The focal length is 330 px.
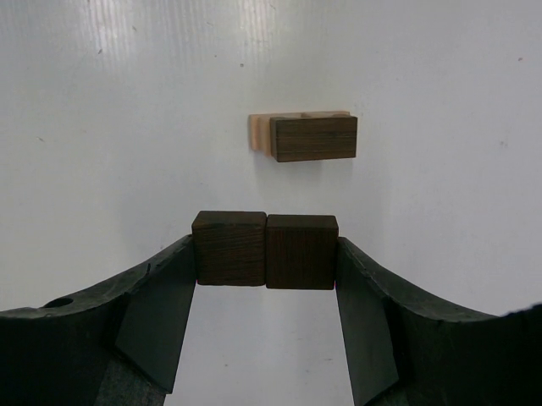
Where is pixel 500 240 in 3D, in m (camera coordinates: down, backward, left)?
(0.046, -0.386, -0.261)

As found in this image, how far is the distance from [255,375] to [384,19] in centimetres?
39.7

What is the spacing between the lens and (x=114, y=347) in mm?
74

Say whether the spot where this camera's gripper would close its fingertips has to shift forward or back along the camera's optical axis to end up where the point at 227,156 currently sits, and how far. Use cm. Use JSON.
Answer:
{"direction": "forward", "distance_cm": 15.5}

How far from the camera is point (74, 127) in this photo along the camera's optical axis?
276 millimetres

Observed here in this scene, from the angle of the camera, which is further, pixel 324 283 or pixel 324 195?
pixel 324 195

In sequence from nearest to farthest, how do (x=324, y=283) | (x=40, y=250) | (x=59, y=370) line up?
(x=59, y=370)
(x=324, y=283)
(x=40, y=250)

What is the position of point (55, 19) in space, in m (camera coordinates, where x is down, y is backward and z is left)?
(-0.138, -0.250, 0.169)

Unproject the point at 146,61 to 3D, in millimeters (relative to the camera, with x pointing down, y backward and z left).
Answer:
(-114, -269, 107)

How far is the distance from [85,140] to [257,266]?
22.6 cm

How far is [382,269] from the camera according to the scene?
0.102 meters

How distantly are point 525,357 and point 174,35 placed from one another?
11.65 inches

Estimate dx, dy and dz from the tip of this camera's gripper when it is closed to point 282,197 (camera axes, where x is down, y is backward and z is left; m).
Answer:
(-0.022, -0.176, -0.010)

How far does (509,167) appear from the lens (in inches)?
14.01

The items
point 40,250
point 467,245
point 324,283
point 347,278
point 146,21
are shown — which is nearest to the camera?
point 347,278

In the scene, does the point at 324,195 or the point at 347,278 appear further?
the point at 324,195

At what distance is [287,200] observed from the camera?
0.327 metres

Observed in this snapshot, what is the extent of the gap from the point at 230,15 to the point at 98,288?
25.1 centimetres

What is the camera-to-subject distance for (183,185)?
30.6 centimetres

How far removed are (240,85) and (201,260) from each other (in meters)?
0.195

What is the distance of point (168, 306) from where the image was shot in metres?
0.108

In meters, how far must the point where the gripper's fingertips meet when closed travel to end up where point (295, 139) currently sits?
0.106

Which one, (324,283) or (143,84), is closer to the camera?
(324,283)

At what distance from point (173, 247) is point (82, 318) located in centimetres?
6.4

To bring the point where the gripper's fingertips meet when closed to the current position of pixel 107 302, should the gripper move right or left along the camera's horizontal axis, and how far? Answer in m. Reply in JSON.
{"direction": "left", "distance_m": 0.033}

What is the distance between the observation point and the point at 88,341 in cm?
6.4

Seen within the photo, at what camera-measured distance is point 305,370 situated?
40.1 centimetres
